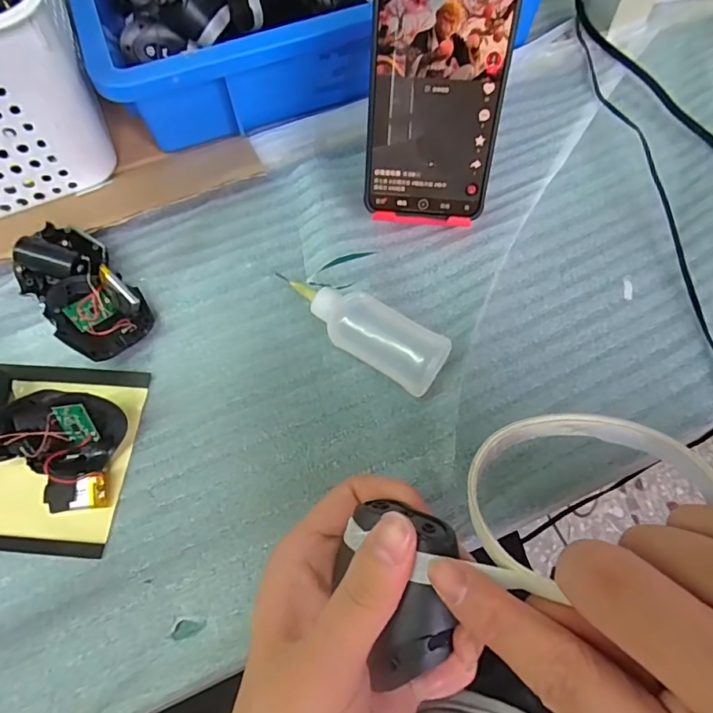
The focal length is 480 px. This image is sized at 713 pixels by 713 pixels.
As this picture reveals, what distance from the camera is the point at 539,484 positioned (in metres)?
0.267

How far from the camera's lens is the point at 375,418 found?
28.5cm

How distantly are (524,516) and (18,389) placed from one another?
0.308 m

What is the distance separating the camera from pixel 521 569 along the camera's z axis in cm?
15.1

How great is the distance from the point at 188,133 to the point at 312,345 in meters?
0.211

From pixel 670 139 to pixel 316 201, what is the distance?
28.2 cm

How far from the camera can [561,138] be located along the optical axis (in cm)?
37.3

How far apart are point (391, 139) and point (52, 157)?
242 mm

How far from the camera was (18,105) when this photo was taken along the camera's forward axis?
0.303 metres

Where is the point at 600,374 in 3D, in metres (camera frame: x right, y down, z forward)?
(0.150, 0.011, 0.294)

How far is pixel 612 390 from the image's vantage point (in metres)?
0.290

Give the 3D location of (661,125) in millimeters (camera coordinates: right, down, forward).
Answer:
(242, -184, 380)

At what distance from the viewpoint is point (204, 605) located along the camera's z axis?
0.244 m

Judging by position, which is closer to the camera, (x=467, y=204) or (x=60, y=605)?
(x=60, y=605)

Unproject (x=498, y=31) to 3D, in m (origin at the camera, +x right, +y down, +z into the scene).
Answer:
(0.077, -0.176, 0.259)

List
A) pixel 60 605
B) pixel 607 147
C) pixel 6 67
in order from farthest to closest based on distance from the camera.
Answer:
pixel 607 147 > pixel 6 67 > pixel 60 605

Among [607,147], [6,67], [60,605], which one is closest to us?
[60,605]

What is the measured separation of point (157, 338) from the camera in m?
0.313

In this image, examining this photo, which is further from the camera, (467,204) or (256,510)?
(467,204)

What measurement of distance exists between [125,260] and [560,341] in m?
0.300

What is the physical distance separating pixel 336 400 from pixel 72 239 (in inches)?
8.16

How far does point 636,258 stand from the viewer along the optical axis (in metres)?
0.328
